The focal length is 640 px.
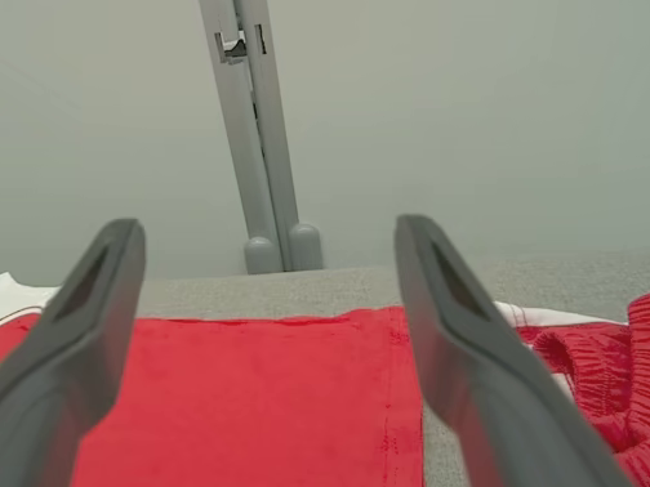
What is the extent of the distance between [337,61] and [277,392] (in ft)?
1.478

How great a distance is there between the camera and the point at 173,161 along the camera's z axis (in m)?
0.741

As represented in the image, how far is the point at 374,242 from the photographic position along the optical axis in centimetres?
81.2

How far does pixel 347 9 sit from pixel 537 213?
0.333 metres

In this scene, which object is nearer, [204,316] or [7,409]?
[7,409]

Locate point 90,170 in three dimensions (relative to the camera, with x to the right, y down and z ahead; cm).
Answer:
(-28.8, -8.9, 74.6)

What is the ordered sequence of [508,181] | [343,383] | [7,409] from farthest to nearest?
[508,181] → [343,383] → [7,409]

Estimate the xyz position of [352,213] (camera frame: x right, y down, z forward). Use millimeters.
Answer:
(32, -38, 791)

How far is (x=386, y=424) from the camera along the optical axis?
0.324 meters

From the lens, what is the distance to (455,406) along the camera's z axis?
8.5cm

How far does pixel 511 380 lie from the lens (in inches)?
3.07

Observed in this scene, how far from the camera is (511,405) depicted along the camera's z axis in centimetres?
7.5

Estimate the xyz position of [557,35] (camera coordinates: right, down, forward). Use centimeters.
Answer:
(24.5, -22.2, 68.6)

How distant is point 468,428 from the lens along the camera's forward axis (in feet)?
0.264

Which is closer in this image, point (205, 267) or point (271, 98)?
point (271, 98)

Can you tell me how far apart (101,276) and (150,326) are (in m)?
0.340

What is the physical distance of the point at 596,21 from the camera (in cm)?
67.8

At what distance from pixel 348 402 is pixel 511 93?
49.1 cm

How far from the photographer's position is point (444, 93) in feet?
2.347

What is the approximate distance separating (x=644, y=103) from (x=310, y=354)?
0.544m

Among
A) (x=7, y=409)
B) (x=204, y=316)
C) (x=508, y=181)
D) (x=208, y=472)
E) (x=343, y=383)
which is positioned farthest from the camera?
(x=508, y=181)

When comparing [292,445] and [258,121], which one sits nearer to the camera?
[292,445]
